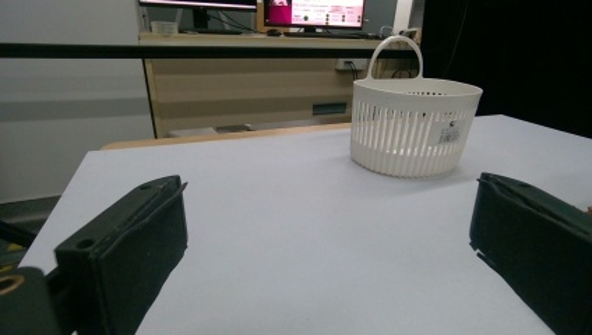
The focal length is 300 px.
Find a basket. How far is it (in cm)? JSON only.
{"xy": [412, 113], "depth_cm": 32.8}
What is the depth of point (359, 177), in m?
0.365
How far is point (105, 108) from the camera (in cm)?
124.6
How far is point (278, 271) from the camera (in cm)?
22.0
